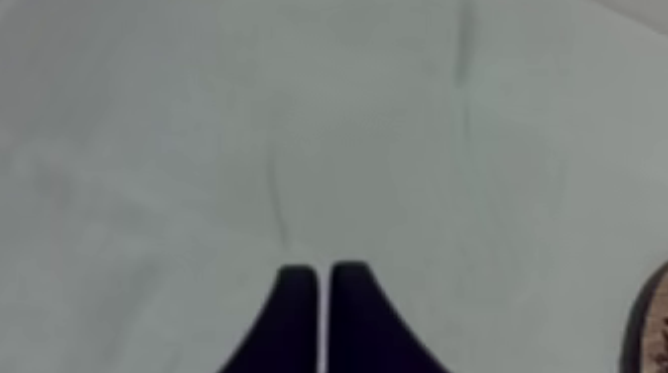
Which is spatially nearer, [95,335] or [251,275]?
[95,335]

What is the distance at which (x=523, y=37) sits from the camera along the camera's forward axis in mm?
569

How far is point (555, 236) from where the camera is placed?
42.8 cm

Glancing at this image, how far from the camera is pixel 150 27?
0.46m

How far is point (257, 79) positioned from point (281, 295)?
0.34m

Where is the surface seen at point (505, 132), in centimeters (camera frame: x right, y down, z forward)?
(10.8, -3.4, 48.2)

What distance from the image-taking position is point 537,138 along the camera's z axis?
488mm

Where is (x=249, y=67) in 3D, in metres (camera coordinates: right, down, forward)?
(-0.050, -0.070, 0.455)

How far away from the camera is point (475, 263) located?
0.40 meters

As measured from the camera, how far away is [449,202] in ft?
1.39

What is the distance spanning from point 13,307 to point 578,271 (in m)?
0.29

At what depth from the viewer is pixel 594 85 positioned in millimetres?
552

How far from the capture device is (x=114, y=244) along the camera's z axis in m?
0.34

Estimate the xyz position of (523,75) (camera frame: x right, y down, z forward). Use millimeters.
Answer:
(133, -77, 532)

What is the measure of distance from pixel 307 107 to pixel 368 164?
0.05m

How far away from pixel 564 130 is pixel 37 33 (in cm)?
33.8

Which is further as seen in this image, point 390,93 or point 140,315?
point 390,93

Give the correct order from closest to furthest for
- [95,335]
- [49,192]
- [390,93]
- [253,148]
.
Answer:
[95,335], [49,192], [253,148], [390,93]

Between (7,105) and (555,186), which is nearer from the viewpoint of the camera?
(7,105)

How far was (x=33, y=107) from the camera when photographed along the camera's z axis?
1.265 ft

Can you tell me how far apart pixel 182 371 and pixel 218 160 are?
126 mm

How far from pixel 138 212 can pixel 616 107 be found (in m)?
0.36

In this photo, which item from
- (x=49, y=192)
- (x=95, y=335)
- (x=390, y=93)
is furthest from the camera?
(x=390, y=93)
